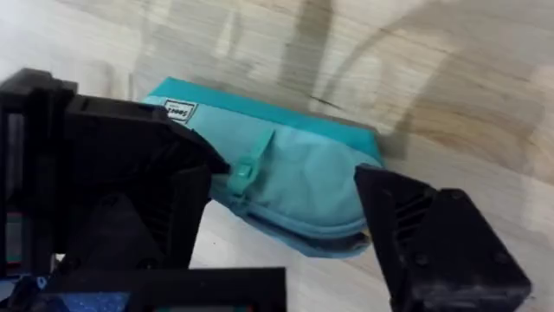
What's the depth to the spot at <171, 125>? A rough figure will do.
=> 7 inches, roughly.
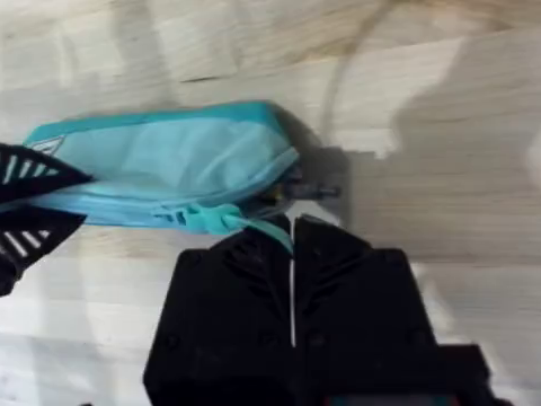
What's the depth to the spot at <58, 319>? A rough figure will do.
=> 17 inches, roughly.
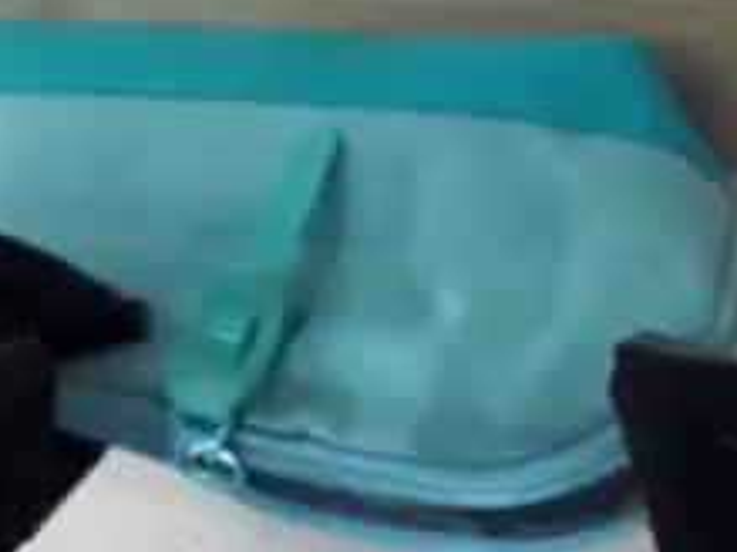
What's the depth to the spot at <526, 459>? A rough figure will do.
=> 8 inches, roughly.
